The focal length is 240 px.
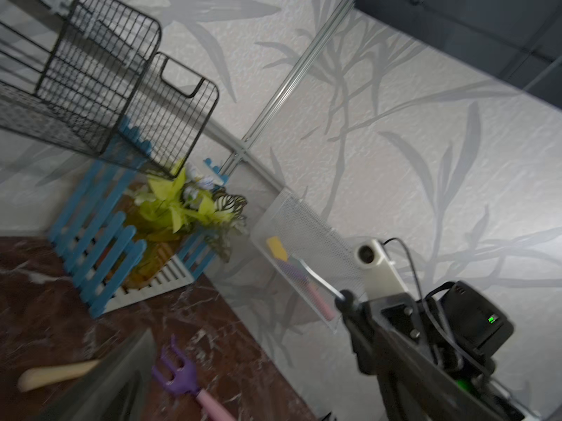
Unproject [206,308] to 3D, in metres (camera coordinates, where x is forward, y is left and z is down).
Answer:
(0.652, 0.212, 0.258)

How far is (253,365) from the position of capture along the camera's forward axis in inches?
24.33

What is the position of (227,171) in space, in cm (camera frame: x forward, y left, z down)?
(82.0, 19.3, -13.0)

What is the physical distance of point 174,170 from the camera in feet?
1.245

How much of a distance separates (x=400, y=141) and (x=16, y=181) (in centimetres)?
89.9

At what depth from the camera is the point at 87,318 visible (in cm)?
39.7

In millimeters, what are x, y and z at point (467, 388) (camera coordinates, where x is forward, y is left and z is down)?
(297, -217, 196)

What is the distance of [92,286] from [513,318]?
0.935 m

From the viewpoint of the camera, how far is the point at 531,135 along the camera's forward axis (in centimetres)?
63.4

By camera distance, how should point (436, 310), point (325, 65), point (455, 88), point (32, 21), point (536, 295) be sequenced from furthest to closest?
point (325, 65)
point (455, 88)
point (536, 295)
point (32, 21)
point (436, 310)

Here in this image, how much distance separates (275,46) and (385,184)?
49.2 centimetres

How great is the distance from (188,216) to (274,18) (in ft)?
1.767

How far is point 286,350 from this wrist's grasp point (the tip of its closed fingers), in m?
0.755

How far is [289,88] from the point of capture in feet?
2.681

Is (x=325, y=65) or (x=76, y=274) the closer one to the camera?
(x=76, y=274)

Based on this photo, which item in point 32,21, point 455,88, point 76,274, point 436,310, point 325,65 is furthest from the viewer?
point 325,65

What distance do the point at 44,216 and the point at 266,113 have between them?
654mm

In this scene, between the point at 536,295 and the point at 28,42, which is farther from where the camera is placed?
the point at 536,295

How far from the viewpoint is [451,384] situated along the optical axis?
0.069m

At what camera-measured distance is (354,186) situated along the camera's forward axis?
2.445ft

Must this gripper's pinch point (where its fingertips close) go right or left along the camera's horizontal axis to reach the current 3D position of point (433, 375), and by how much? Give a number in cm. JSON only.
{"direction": "right", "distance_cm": 5.1}

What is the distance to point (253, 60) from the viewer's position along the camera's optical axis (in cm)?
64.5

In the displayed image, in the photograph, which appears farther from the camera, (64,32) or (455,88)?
(455,88)

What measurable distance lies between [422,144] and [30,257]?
3.102 feet

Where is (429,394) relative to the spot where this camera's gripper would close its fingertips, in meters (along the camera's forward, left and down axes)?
(-0.027, -0.048, -0.003)

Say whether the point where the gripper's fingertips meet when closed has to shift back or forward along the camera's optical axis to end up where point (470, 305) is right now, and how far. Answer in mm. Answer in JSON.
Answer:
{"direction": "forward", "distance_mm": 204}

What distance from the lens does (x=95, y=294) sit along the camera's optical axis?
1.369 feet
